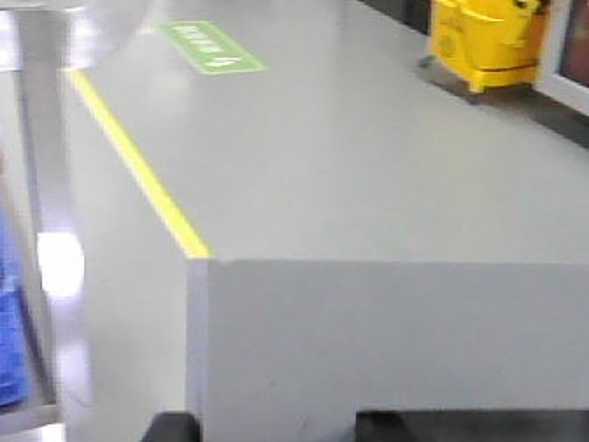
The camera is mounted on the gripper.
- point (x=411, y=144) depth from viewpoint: 301.7 centimeters
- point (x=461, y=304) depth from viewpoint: 11.5 centimeters
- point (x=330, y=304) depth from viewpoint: 11.3 centimeters
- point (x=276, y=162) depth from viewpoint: 280.2 centimeters
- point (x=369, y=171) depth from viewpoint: 279.1 centimeters
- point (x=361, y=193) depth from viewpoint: 263.6 centimeters
